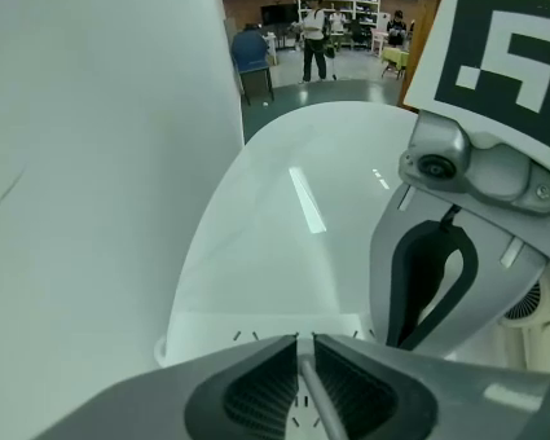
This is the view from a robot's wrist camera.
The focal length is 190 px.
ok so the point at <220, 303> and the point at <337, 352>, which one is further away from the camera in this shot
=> point at <220, 303>
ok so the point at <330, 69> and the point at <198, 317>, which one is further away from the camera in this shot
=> point at <330, 69>
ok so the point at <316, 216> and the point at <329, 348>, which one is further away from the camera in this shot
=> point at <316, 216>
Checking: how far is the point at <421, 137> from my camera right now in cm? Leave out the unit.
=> 6.7
